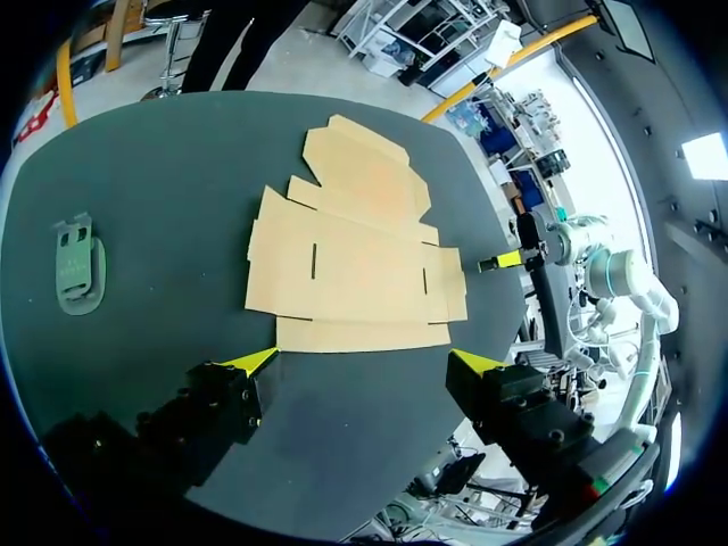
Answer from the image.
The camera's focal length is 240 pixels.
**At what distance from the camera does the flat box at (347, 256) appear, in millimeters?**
308 millimeters.

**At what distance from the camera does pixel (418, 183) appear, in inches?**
18.0 inches.

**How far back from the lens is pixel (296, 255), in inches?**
10.4 inches.

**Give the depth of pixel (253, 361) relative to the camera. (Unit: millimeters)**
85 millimeters.

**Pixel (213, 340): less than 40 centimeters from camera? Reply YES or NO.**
YES.

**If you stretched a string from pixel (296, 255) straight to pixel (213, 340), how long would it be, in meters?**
0.132 meters.

